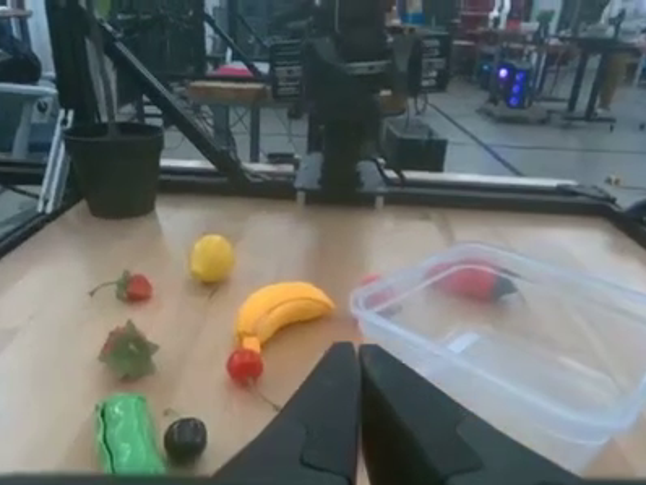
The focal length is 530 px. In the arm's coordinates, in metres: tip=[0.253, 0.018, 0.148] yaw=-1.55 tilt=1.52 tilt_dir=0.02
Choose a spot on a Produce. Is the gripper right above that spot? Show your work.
Produce: at (284, 309)
Spot straight below the gripper: below the picture
Offset right in the picture ≈ -0.016 m
Offset up in the picture ≈ 0.286 m
Picture right, in the arm's axes = (cos(yaw), sin(yaw)) = (cos(-1.55), sin(-1.55)) = (0.021, -1.000)
Picture up, in the arm's axes = (-sin(yaw), cos(yaw)) = (1.000, 0.021)
Move = offset right · picture right + offset up · picture up = -0.016 · (0.021, -1.000) + 0.286 · (1.000, 0.021) = (0.286, 0.022) m
Goal = tip + move = (0.253, 0.018) + (0.286, 0.022) = (0.539, 0.040) m
Distance to move = √(0.286² + 0.022²) = 0.287 m
Lined up (within 0.02 m)? 0.287 ≥ 0.02, so no
